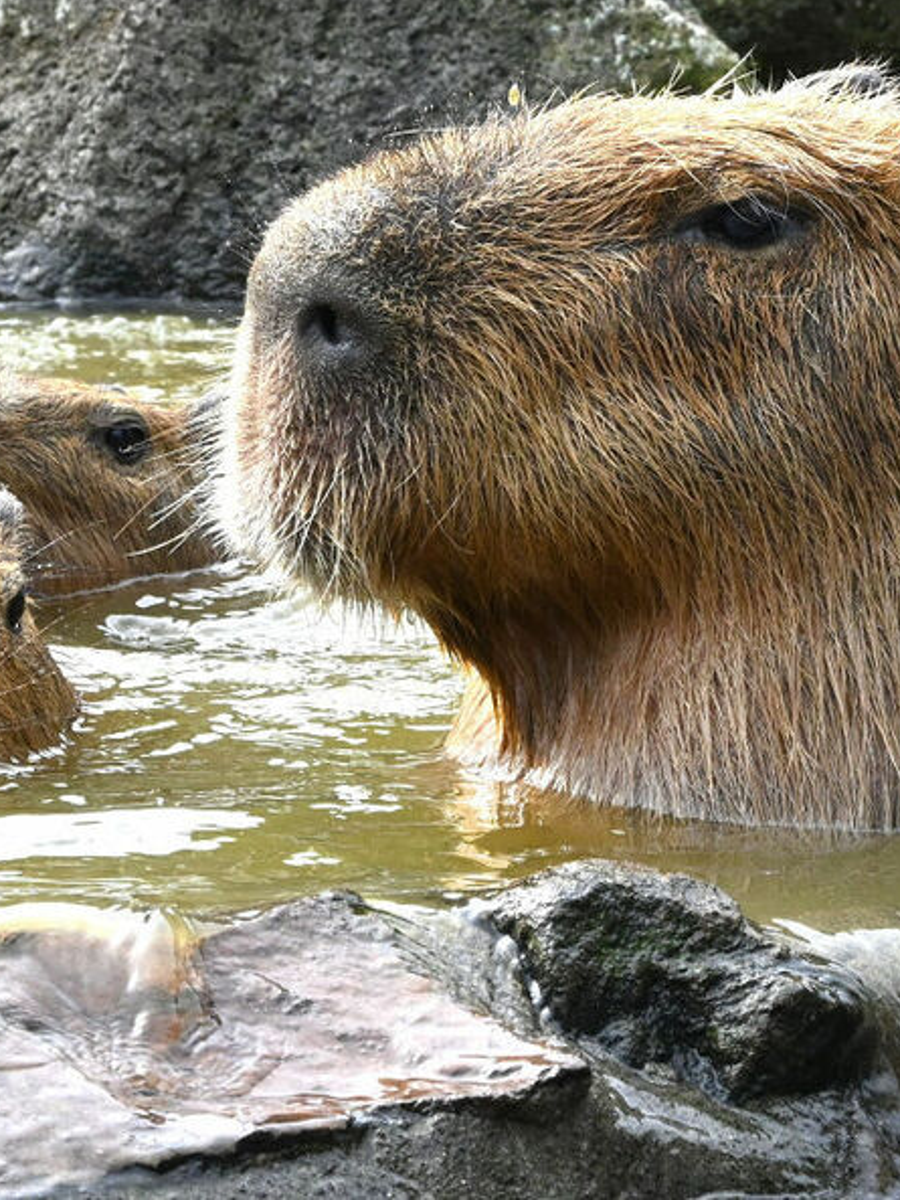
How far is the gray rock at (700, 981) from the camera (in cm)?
255.1
